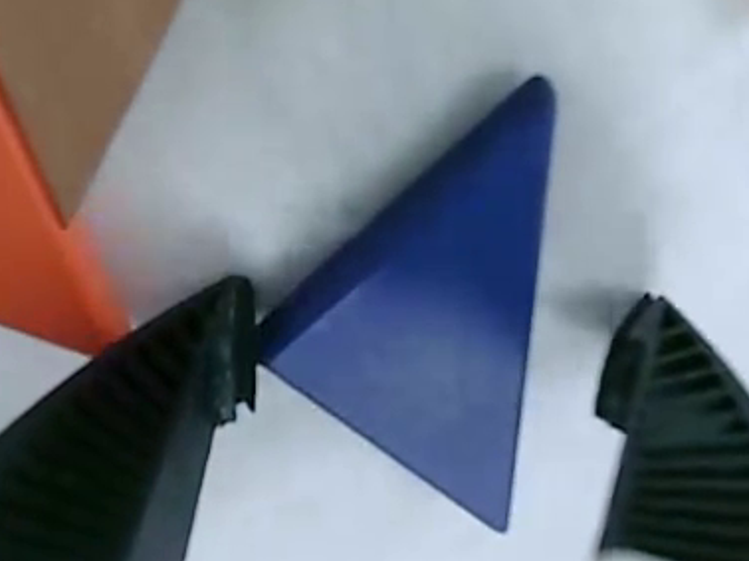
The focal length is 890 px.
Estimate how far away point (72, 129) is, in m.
0.098
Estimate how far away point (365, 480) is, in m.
0.139
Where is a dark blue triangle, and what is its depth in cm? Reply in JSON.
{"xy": [403, 336], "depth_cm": 11.6}
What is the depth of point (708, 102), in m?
0.109
